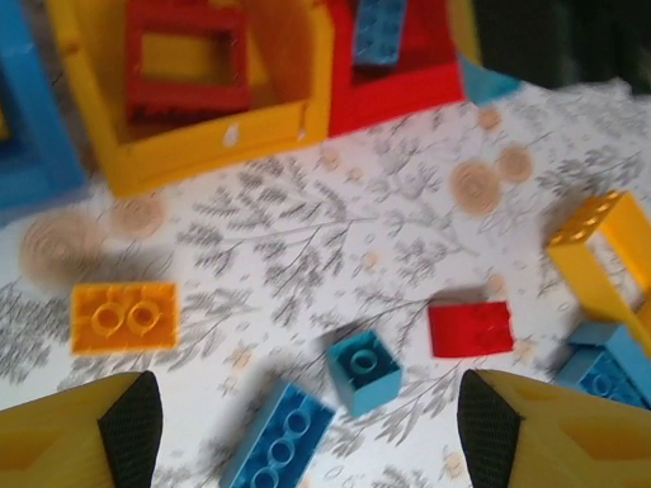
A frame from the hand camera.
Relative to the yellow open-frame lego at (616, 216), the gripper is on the left.
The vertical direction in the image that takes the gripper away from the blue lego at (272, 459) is up.
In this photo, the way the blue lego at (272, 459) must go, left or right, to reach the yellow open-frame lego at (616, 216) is right.
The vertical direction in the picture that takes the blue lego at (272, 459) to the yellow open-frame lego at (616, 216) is up.
